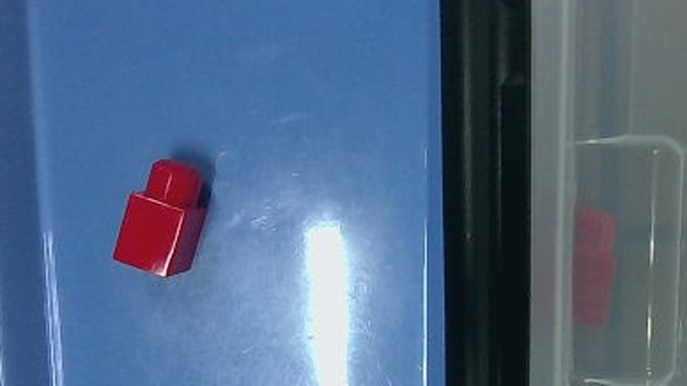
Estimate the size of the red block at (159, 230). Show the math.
Physical span ~ 5.9 cm
Edge pixels: (148, 272), (179, 163)
Span in the image = sqrt((179 - 148)**2 + (272 - 163)**2) = 113 px
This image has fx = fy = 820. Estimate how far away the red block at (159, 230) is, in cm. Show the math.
Depth = focal length * physical span / span in the image = 820 * 5.9 / 113 = 42.8 cm
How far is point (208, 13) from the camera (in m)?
0.433
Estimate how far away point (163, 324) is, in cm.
45.9
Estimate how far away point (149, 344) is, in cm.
46.1
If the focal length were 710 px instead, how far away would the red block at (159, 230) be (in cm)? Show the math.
Depth = focal length * physical span / span in the image = 710 * 5.9 / 113 = 37.1 cm
